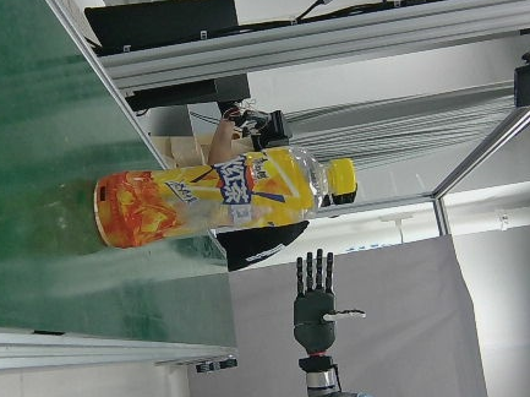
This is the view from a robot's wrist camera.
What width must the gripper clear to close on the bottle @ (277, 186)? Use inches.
Around 2.2 inches, I'd say.

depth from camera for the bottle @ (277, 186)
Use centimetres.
That's 46.0 centimetres.

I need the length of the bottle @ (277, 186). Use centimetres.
Roughly 22.1 centimetres.

